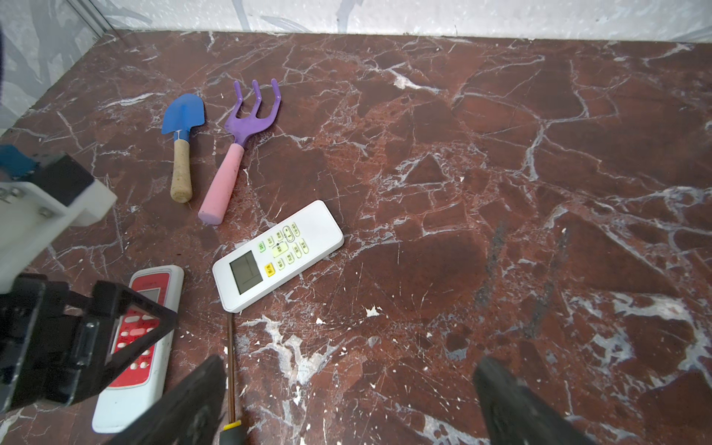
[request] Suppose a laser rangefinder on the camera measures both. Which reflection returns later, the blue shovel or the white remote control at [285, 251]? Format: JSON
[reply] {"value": "the blue shovel"}
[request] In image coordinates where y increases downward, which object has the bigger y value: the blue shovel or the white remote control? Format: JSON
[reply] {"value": "the white remote control"}
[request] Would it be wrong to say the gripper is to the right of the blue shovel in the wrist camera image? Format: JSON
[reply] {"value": "no"}
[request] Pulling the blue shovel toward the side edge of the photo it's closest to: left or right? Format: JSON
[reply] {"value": "left"}
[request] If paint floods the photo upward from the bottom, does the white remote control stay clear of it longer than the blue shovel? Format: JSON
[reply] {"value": "no"}
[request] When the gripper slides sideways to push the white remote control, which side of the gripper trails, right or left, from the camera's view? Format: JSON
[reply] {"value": "right"}
